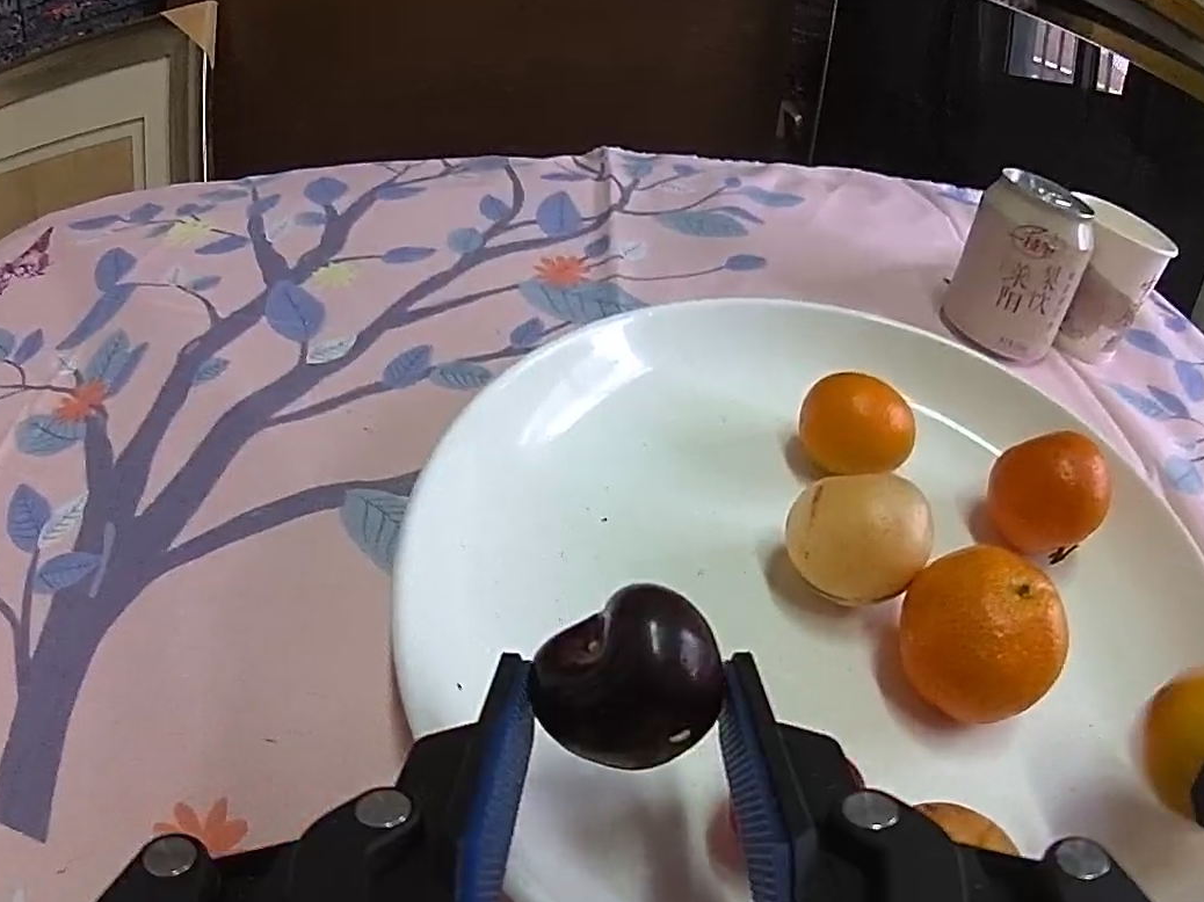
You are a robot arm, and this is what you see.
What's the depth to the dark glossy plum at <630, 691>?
roughly 10.6 cm
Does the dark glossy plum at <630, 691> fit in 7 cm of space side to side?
yep
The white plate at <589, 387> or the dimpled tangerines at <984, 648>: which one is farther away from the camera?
the white plate
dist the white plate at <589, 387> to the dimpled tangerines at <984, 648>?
roughly 14.2 cm
